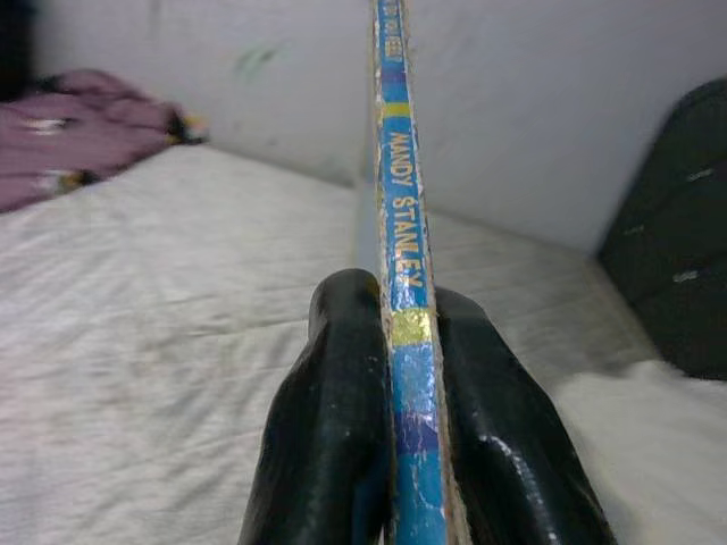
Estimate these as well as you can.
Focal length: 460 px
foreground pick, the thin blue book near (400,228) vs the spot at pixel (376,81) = the thin blue book near (400,228)
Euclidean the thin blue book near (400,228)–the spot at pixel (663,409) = 24.8in
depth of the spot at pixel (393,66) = 4.8in
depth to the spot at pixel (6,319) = 24.9in
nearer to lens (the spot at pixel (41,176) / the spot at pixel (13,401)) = the spot at pixel (13,401)
